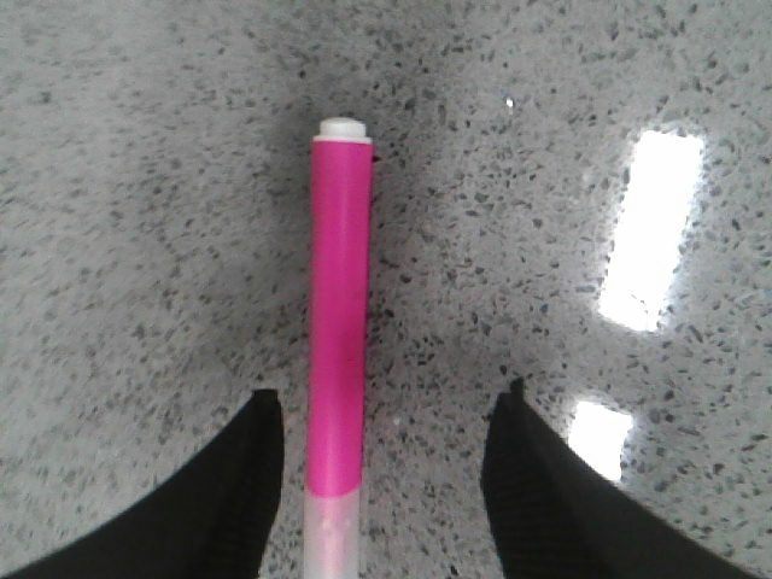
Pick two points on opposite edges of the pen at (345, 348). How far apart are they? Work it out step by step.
Actual span: about 1.5 cm
Edge pixels: (311, 348), (365, 349)
Apparent span = sqrt((365 - 311)^2 + (349 - 348)^2) = 54 px
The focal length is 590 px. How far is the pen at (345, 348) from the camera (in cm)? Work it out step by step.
Distance from the camera = focal length * actual span / apparent span = 590 * 1.5 / 54 = 16.4 cm
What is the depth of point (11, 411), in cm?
19.7
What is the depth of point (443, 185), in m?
0.163
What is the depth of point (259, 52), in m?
0.168
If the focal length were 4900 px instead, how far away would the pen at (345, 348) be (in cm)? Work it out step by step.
Distance from the camera = focal length * actual span / apparent span = 4900 * 1.5 / 54 = 136.1 cm
